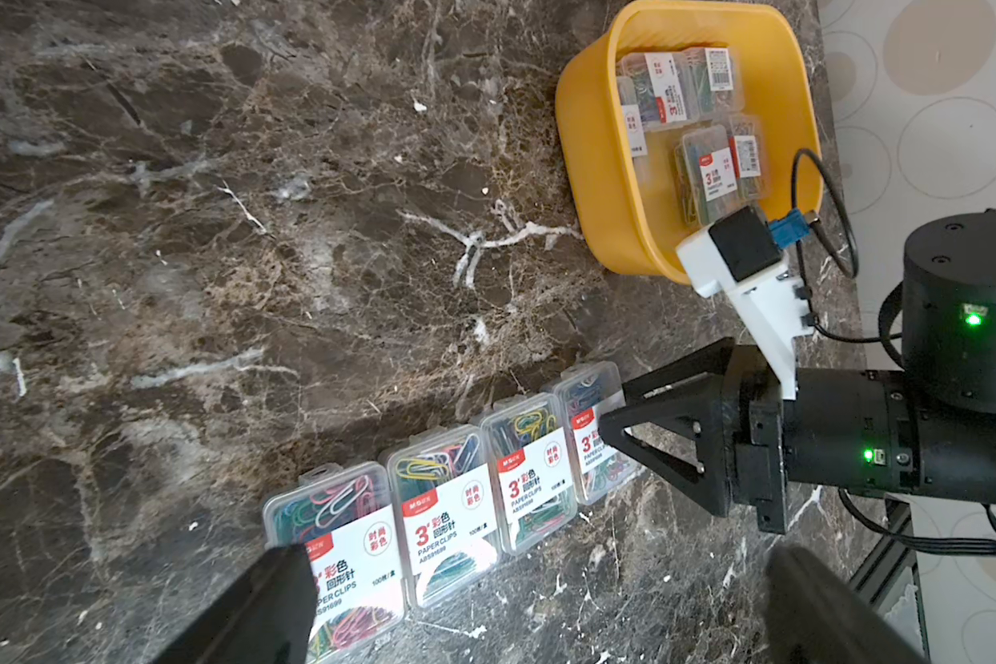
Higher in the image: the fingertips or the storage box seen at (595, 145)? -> the storage box seen at (595, 145)
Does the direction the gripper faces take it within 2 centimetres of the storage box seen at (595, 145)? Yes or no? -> no
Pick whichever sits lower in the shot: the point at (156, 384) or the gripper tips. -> the gripper tips
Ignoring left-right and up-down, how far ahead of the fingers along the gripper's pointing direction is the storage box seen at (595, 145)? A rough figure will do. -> about 26 centimetres
